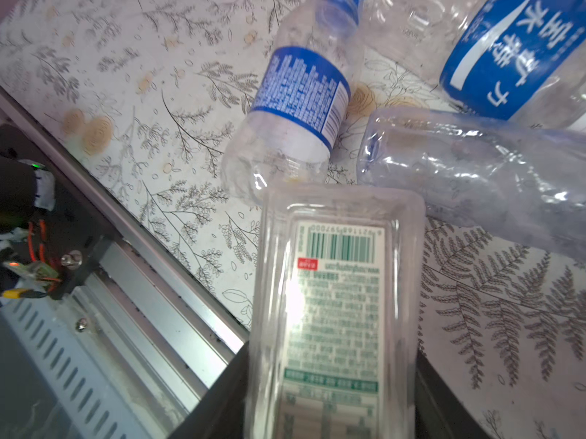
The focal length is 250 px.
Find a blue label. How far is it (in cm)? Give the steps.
Position in the image: (305, 90)
Edges: (265, 71), (344, 113)
Apparent span = √((344 - 265)² + (113 - 71)²) = 89 px
Real span ≈ 5.3 cm
Depth = focal length · real span / apparent span = 250 · 5.3 / 89 = 14.9 cm
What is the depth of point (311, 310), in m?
0.072
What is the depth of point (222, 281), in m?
0.189
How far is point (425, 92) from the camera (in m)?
0.185
